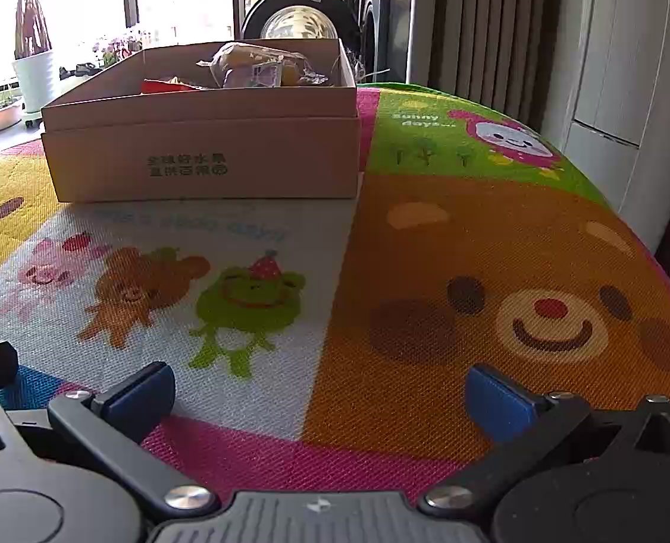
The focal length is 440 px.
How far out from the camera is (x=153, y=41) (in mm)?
2387

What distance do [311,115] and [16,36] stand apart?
2775mm

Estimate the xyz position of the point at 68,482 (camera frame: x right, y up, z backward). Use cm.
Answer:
(-4.0, -3.2, -5.2)

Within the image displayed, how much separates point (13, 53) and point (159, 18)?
3.157 feet

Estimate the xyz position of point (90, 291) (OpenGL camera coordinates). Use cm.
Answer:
(-11.9, -1.1, -19.2)

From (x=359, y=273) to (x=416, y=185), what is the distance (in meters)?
0.100

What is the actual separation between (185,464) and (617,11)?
828mm

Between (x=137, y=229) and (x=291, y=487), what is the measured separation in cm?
17.5

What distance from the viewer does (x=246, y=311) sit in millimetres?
187

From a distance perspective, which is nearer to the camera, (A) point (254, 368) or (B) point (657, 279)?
(A) point (254, 368)

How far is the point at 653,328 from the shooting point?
0.174 metres

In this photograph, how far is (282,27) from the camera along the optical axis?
165.7 centimetres

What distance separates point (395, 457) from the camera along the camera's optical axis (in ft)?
0.437

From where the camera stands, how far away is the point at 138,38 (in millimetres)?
2092

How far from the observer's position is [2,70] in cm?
229.9

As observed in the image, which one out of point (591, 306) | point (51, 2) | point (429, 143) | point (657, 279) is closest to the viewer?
point (591, 306)

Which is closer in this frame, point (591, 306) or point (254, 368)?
point (254, 368)

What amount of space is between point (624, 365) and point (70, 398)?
0.196m

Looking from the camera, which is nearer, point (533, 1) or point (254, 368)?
point (254, 368)

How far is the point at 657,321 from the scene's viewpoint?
0.585ft

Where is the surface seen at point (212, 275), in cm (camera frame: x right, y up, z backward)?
(-5.8, -0.2, -20.5)

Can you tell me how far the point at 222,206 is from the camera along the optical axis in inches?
10.09

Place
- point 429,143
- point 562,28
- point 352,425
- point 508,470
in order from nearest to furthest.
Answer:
point 508,470
point 352,425
point 429,143
point 562,28
